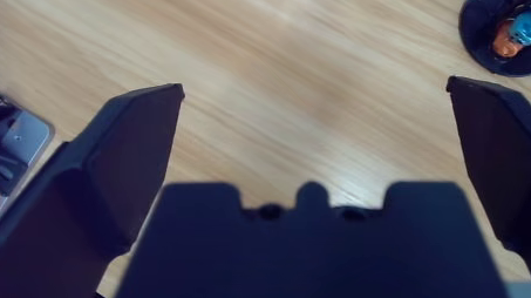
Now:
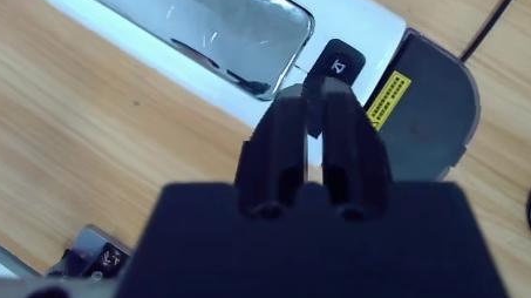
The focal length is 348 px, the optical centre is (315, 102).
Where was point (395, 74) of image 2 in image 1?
out of view
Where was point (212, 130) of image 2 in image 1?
out of view
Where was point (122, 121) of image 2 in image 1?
out of view
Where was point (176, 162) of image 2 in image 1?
[94, 3]
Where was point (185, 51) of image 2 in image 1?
out of view
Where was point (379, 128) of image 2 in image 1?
out of view
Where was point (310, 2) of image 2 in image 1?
out of view
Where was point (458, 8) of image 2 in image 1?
out of view
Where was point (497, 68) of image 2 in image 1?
out of view
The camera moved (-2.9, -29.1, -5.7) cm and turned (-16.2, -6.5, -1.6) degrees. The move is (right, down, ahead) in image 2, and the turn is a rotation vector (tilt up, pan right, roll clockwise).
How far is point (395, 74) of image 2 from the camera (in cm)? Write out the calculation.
Same point in image 1: out of view, so can't triangulate
Estimated depth ≈ 21.5 cm
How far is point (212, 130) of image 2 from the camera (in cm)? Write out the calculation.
Same point in image 1: out of view, so can't triangulate
Estimated depth ≈ 40.7 cm
